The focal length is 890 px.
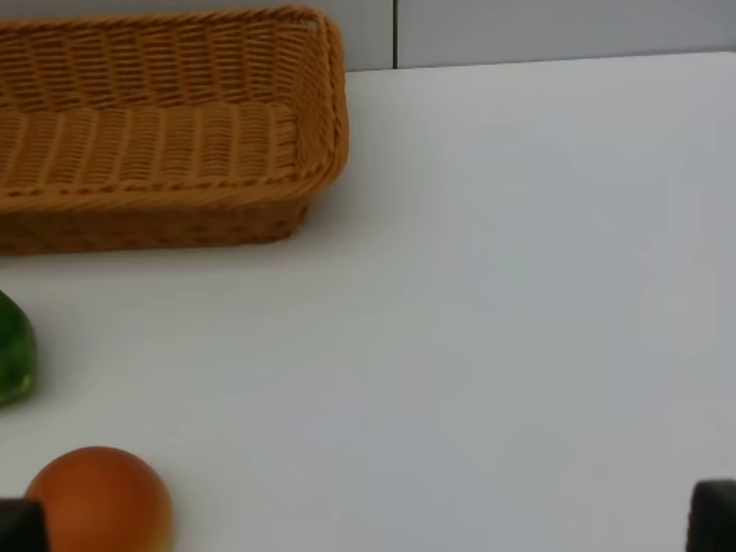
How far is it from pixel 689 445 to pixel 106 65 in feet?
1.50

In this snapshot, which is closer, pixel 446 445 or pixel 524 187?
pixel 446 445

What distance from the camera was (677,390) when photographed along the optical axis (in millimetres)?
476

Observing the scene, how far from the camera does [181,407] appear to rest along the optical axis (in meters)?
0.47

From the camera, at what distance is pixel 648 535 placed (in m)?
0.42

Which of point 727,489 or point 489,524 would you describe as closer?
point 727,489

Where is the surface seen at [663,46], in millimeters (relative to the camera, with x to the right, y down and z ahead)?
(220, -172, 690)

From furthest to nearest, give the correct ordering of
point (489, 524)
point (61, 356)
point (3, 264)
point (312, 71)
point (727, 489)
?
point (312, 71) > point (3, 264) > point (61, 356) > point (489, 524) > point (727, 489)

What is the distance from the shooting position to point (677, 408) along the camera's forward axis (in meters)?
0.47

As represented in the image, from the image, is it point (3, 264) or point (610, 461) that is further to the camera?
point (3, 264)

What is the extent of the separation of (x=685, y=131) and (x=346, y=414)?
332 mm

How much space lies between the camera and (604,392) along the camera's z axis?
0.47m

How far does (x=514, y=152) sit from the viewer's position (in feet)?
2.02

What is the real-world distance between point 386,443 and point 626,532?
12.0 cm

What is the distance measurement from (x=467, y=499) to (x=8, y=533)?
0.35 metres

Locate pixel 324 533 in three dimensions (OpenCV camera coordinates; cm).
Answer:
(-2.0, 12.1, 41.8)

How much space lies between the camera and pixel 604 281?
0.53 m

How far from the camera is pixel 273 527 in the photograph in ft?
1.38

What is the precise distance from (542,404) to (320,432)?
4.61 inches

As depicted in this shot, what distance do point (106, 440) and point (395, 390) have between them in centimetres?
15.1

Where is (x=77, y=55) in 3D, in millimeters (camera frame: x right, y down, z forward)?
(-204, -155, 635)

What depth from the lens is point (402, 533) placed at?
1.371 ft

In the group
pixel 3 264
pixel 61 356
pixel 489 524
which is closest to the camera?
pixel 489 524
